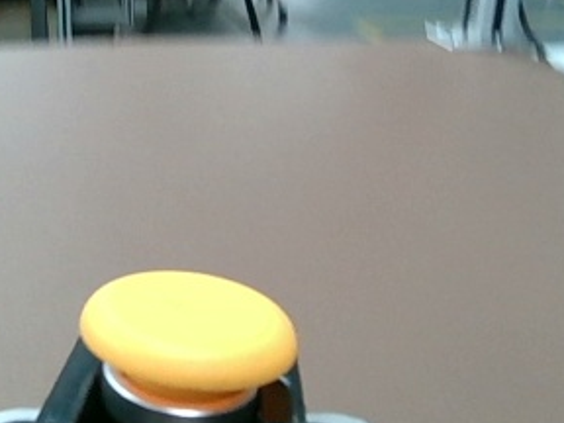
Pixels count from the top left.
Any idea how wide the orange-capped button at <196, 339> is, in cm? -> 3.8
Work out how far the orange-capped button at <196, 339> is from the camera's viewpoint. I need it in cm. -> 12.6
